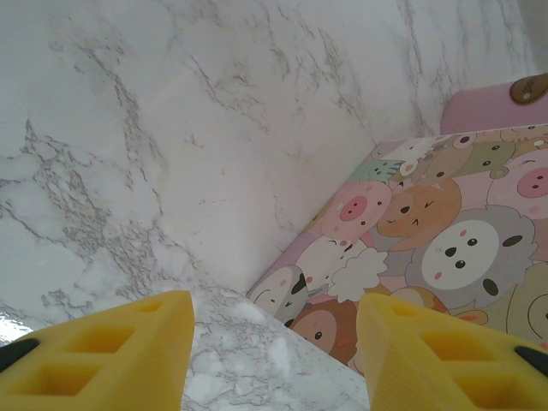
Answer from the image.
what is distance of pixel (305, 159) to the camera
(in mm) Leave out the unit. 296
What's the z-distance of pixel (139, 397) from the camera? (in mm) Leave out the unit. 61
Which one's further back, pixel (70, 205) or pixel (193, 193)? pixel (193, 193)
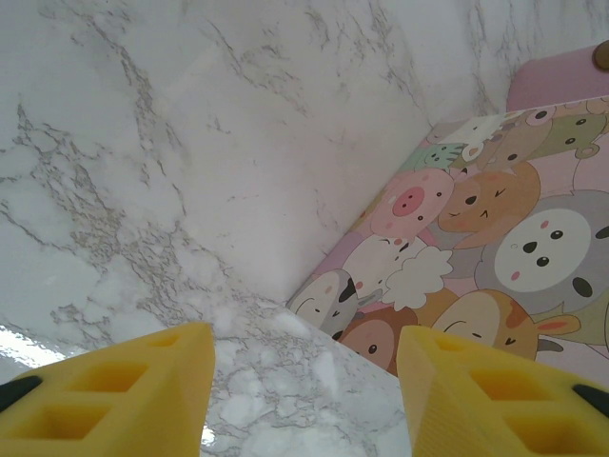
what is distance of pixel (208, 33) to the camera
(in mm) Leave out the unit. 216
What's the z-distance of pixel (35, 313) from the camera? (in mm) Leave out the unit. 189
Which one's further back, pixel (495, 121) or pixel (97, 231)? pixel (495, 121)
